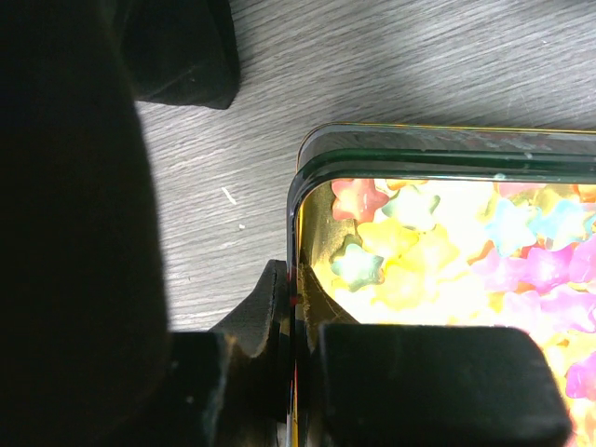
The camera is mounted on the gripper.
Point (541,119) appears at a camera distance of 14.8 centimetres.
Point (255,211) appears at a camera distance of 19.3 centimetres.
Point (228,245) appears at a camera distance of 20.4 centimetres.
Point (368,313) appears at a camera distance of 17.0 centimetres.
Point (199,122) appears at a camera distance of 18.3 centimetres.
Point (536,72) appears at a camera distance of 14.3 centimetres.
